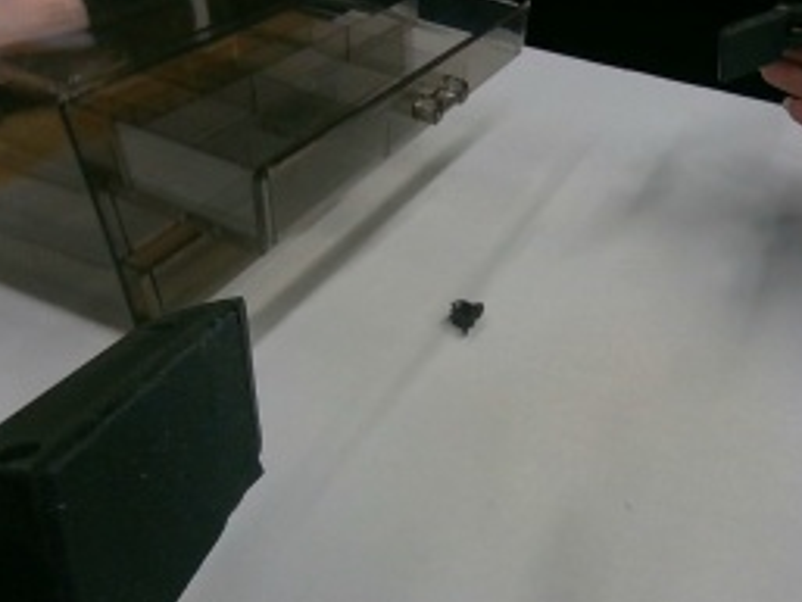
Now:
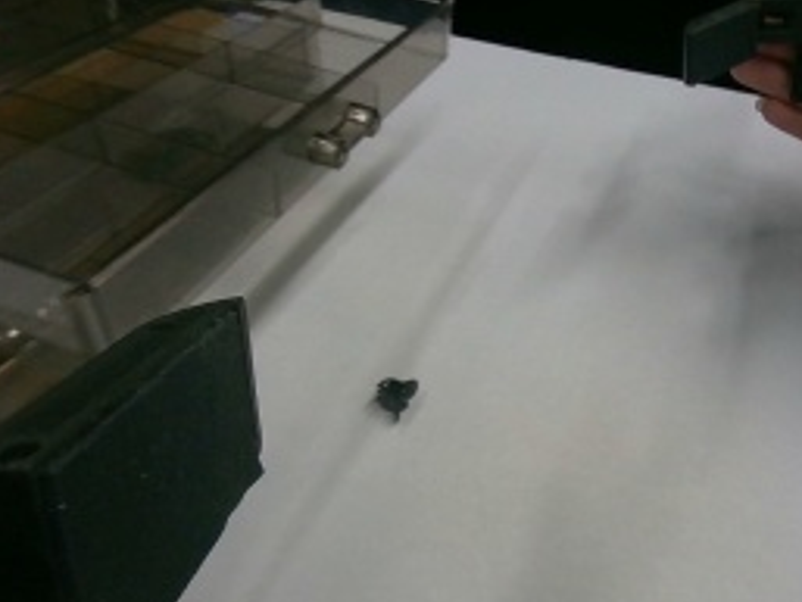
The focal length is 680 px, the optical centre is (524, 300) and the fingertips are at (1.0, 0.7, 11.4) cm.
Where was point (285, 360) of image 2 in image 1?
[374, 284]
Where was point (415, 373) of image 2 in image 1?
[482, 299]
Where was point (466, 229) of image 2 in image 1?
[528, 198]
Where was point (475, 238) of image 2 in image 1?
[535, 206]
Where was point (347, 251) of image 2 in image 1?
[428, 208]
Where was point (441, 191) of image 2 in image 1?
[508, 168]
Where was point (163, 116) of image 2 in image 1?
[297, 80]
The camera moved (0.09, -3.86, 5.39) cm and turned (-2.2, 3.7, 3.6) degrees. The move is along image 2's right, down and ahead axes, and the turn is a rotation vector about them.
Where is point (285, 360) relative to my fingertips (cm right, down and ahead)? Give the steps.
In image 1: (374, 284)
Lens distortion: small
With the camera's turn undone = (374, 284) rotated by (2.2, -3.7, -3.6) degrees = (325, 268)
Parallax in y = 268 - 360 = -92 px
Pixels from centre = 268 - 300 = -32 px
Depth = (focal length · move down - pixels from centre · move ahead) / parallax = (680 · (-3.86) - (-32) · 5.39) / (-92) = (-2624.8 - (-172.48)) / (-92) = -2452.32 / (-92) = 26.7 cm
Right of the camera = (x - centre x) · depth / focal length = (285 - 524) · 26.7 / 680 = -9.4 cm
Down from the camera = (y - centre y) · depth / focal length = (360 - 300) · 26.7 / 680 = 2.4 cm
Offset = (right, down, depth) - fingertips = (-9.4, 2.4, 26.7) - (1.0, 0.7, 11.4) = (-10.4, 1.7, 15.3) cm
Between the fingers? no
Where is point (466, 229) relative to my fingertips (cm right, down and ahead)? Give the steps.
In image 1: (528, 198)
Lens distortion: small
With the camera's turn undone = (528, 198) rotated by (2.2, -3.7, -3.6) degrees = (477, 172)
Parallax in y = 172 - 229 = -57 px
Pixels from centre = 172 - 300 = -128 px
Depth = (focal length · move down - pixels from centre · move ahead) / parallax = (680 · (-3.86) - (-128) · 5.39) / (-57) = (-2624.8 - (-689.92)) / (-57) = -1934.88 / (-57) = 33.9 cm
Right of the camera = (x - centre x) · depth / focal length = (466 - 524) · 33.9 / 680 = -2.9 cm
Down from the camera = (y - centre y) · depth / focal length = (229 - 300) · 33.9 / 680 = -3.5 cm
Offset = (right, down, depth) - fingertips = (-2.9, -3.5, 33.9) - (1.0, 0.7, 11.4) = (-3.9, -4.2, 22.5) cm
Between the fingers? no
